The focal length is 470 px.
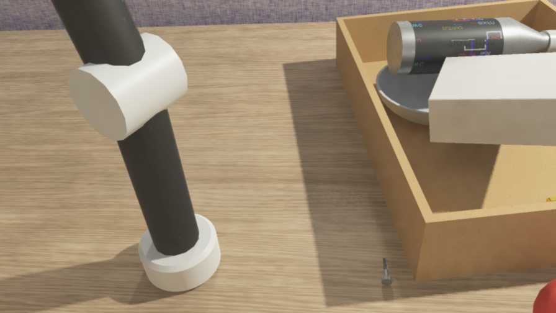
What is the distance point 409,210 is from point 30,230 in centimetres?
38.4

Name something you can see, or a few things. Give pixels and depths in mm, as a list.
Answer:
- bottle (459, 41): 547 mm
- bolt (386, 277): 406 mm

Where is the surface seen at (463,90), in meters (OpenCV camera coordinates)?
(0.181, -0.064, 0.461)

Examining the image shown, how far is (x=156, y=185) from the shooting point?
1.172 ft

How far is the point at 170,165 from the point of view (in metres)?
0.36

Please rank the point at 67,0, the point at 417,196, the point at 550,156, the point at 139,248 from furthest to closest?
the point at 550,156 → the point at 139,248 → the point at 417,196 → the point at 67,0

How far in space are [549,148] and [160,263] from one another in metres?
0.44

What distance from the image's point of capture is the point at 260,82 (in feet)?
2.29

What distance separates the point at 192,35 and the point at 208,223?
0.50 metres

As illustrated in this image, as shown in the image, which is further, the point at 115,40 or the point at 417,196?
the point at 417,196

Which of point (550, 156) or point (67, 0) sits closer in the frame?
point (67, 0)

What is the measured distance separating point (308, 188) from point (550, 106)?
0.24 m

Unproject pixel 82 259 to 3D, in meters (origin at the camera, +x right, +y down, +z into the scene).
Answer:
(-0.189, 0.100, 0.458)

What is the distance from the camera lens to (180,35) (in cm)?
84.6

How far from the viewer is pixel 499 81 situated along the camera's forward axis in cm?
46.4

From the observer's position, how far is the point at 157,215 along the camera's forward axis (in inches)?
14.87

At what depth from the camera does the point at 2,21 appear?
3.097ft

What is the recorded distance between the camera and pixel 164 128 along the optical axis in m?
0.34
